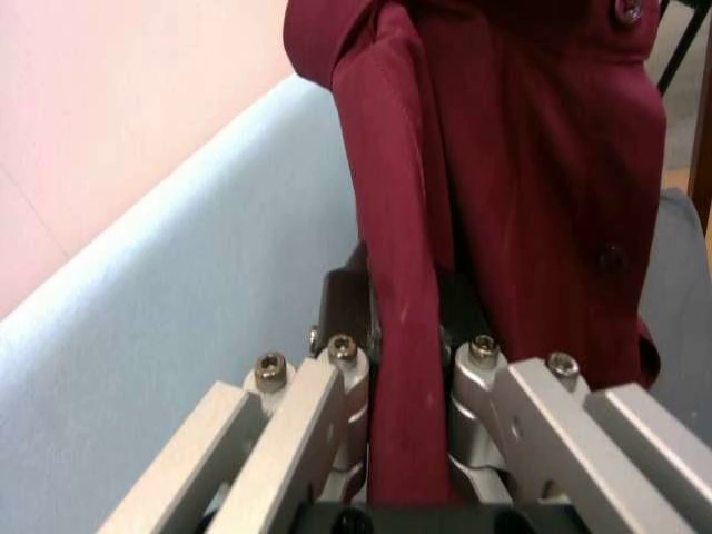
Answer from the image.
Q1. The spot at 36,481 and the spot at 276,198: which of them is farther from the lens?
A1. spot at 276,198

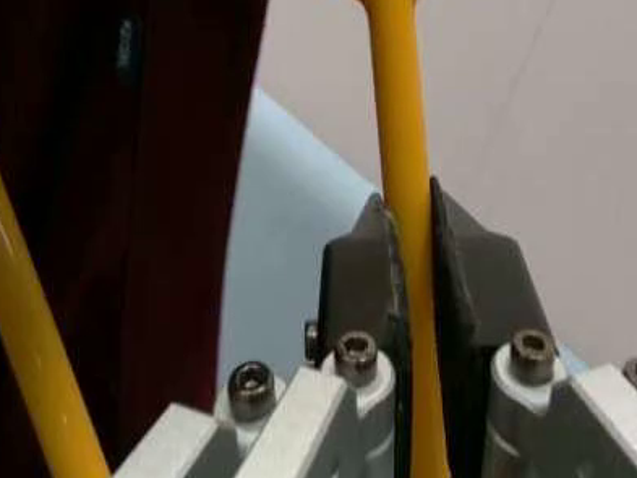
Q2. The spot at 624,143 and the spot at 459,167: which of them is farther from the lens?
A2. spot at 459,167

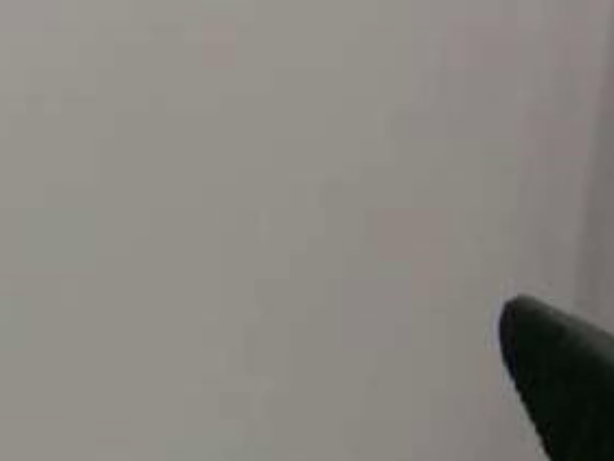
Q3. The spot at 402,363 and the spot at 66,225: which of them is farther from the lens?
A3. spot at 402,363

